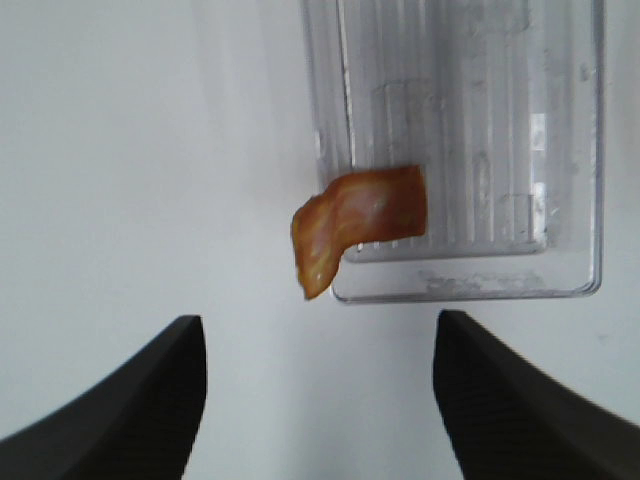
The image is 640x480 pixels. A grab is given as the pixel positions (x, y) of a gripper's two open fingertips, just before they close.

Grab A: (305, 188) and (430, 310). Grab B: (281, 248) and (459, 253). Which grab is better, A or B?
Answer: B

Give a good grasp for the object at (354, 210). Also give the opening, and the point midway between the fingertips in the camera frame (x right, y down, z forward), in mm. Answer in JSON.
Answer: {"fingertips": [[287, 240], [457, 203]], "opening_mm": 87, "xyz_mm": [26, 2, 249]}

